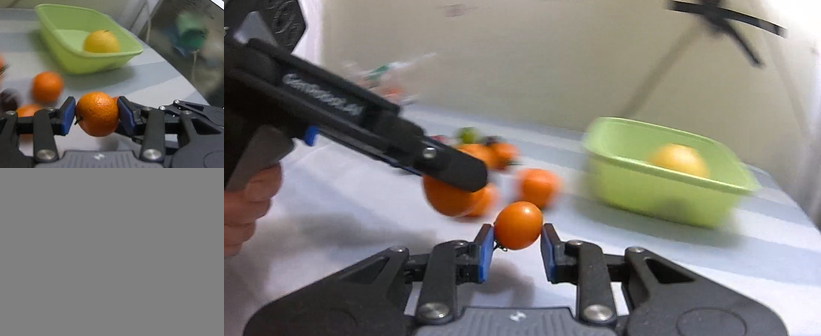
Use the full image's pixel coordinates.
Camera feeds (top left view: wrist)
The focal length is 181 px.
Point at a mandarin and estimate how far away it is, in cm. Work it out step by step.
Location: (97, 113)
Edge pixels: (76, 115), (118, 113)
Size in pixels = √((118 − 76)² + (115 − 113)²) = 42 px
Real size ≈ 3.1 cm
Depth = focal length × real size / size in pixels = 181 × 3.1 / 42 = 13.4 cm
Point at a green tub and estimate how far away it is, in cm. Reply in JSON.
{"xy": [106, 59], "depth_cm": 28.5}
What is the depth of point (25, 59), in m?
0.27
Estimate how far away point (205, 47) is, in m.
0.52
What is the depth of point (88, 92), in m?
0.27
